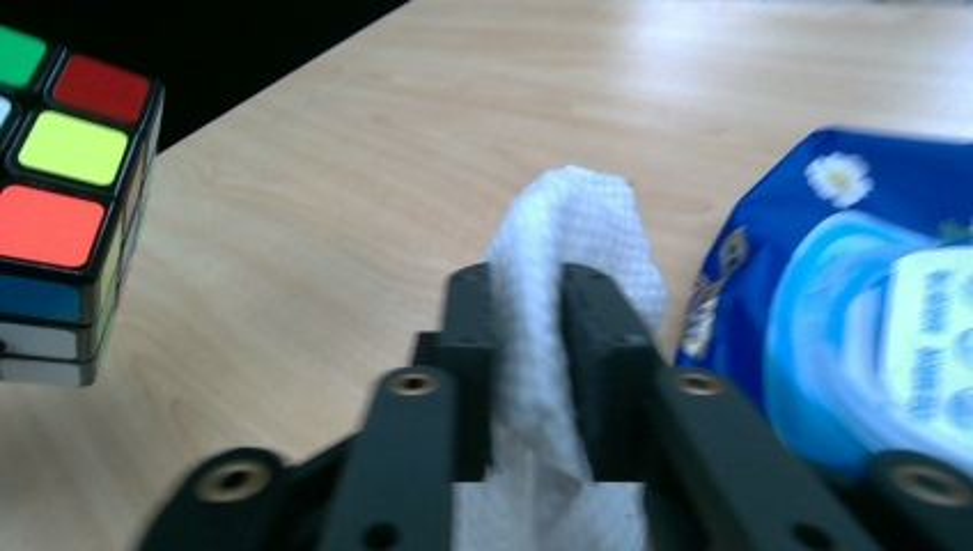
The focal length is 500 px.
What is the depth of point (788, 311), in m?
0.15
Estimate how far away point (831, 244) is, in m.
0.18
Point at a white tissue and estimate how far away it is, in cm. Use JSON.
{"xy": [538, 508], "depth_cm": 9.4}
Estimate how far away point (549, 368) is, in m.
0.09
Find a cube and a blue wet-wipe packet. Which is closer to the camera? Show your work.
Cube: pixel (79, 106), depth ~ 10.3 cm
Blue wet-wipe packet: pixel (829, 315), depth ~ 15.1 cm
Compare the depths: 10.3 < 15.1
Closer: cube
